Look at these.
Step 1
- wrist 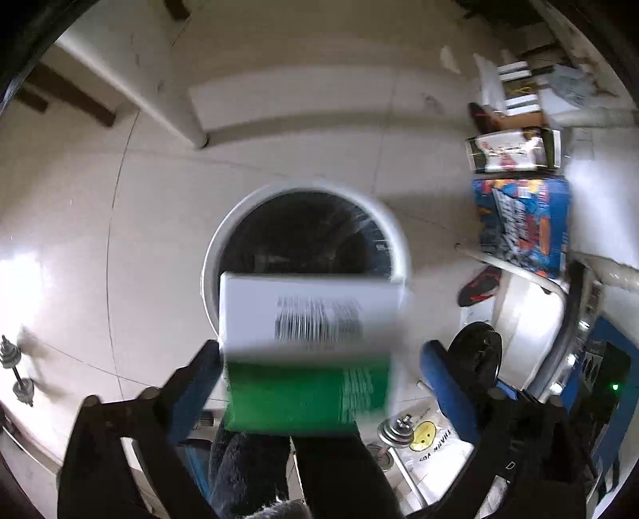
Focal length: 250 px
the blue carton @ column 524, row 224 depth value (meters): 0.480
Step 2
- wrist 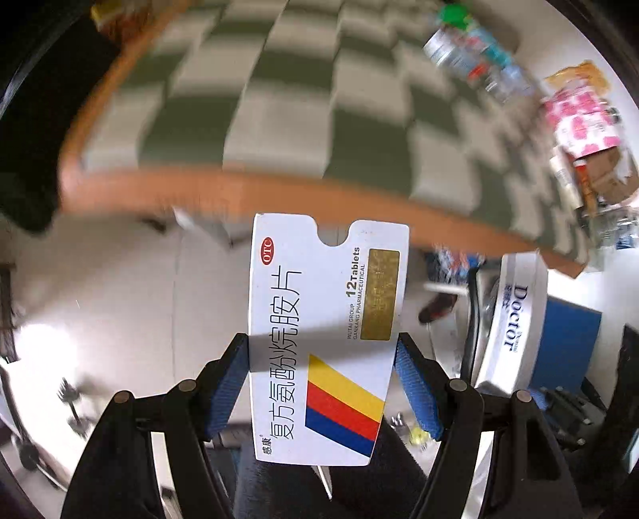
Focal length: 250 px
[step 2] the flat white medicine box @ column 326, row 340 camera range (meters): 0.101
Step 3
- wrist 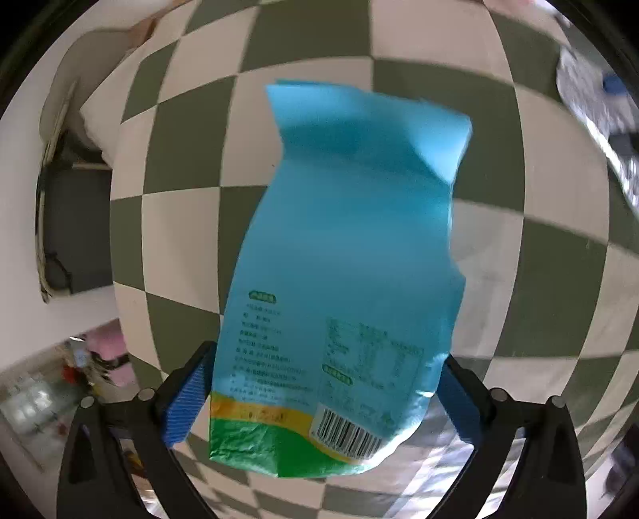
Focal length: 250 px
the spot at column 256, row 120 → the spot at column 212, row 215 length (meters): 0.091
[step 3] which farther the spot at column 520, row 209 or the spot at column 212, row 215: spot at column 212, row 215
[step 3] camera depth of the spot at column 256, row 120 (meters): 0.170
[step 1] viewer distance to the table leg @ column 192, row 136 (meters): 0.344
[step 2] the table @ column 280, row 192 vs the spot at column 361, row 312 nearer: spot at column 361, row 312
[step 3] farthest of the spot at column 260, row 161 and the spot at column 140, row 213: spot at column 140, row 213
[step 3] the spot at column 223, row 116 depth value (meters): 0.176
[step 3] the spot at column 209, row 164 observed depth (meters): 0.188
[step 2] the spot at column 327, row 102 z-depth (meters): 0.165
